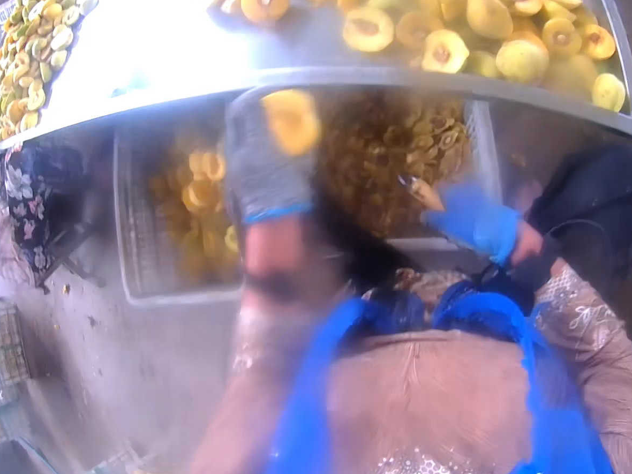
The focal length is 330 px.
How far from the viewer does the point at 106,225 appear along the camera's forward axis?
3.378 feet

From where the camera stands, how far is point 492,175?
0.471 meters

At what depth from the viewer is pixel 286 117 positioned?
0.942ft

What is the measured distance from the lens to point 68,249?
3.776ft

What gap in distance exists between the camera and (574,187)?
324 mm

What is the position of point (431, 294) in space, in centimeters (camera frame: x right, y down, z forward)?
(13.6, 6.6, 36.6)

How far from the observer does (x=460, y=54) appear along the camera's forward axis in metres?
0.331

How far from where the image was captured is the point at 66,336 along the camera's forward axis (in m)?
1.283

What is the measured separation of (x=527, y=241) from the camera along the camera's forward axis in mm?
293

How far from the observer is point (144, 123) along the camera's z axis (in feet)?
2.437
